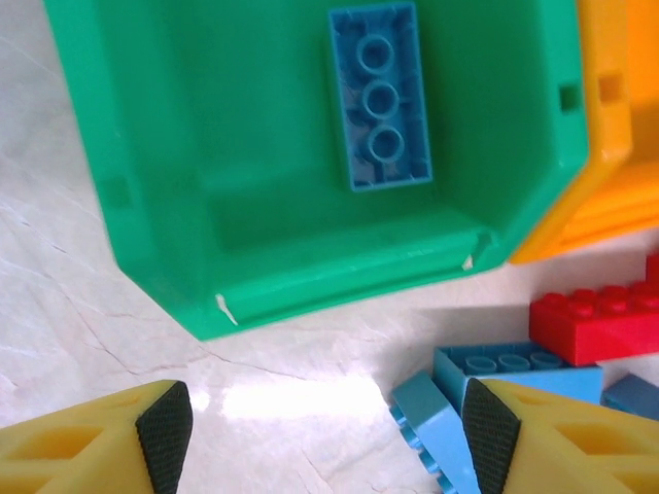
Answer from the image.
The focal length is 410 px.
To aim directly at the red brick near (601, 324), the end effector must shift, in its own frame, down.
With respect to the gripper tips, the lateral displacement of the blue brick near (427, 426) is 4.2 cm to the right.
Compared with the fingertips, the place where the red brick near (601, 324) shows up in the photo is higher.
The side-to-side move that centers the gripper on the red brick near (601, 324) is 11.6 cm to the right.
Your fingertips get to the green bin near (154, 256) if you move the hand 4.0 cm to the left, 2.9 cm up and 1.6 cm forward.
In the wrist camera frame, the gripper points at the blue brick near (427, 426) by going down.
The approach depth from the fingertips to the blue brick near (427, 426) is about 4.8 cm.
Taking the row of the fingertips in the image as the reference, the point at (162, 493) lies below it.
